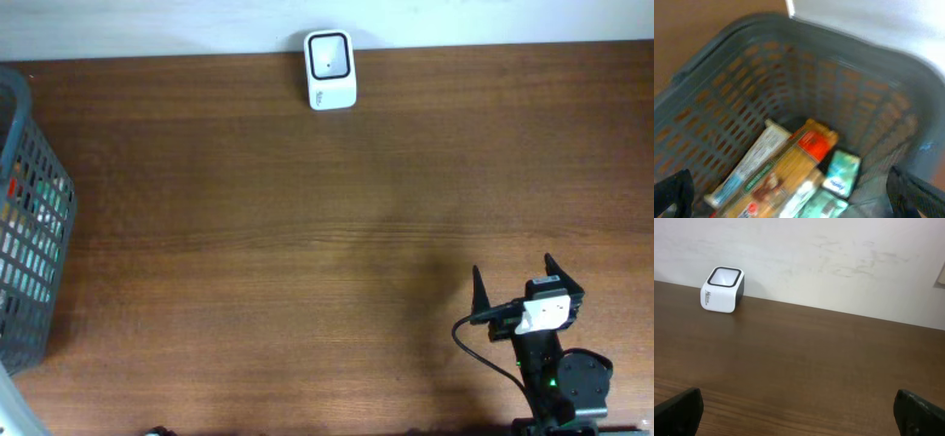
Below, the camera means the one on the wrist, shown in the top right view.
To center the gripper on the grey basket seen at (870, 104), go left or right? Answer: Right, no doubt.
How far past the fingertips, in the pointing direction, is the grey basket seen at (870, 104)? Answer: Roughly 18.6 cm ahead of the tips.
